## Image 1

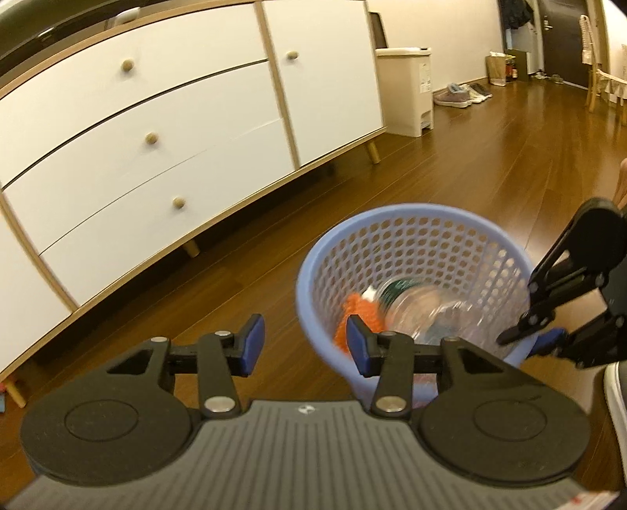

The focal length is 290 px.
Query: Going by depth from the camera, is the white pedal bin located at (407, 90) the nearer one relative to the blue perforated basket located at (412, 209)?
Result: No
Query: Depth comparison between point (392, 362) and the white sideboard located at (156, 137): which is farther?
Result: white sideboard located at (156, 137)
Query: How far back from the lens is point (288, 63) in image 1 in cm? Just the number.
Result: 58.3
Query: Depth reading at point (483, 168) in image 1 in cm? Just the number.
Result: 83.1
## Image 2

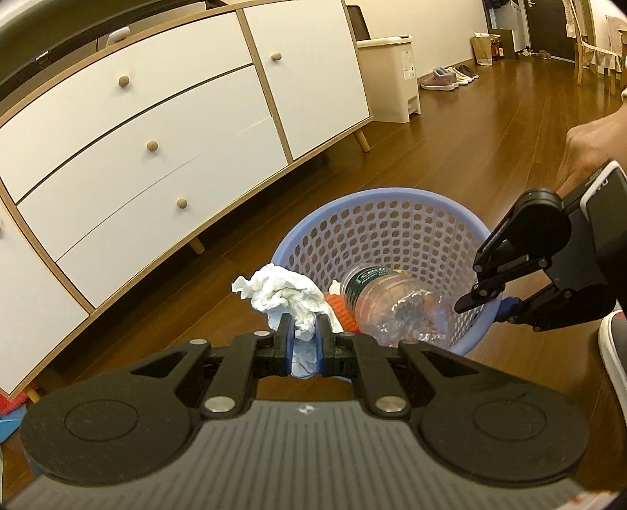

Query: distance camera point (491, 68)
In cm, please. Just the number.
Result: 191.0
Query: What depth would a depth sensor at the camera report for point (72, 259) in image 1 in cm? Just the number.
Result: 42.2
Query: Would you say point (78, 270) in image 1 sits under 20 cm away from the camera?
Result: No
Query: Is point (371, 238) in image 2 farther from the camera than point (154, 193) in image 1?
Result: No
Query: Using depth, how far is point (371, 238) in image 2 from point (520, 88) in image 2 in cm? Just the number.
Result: 196.0
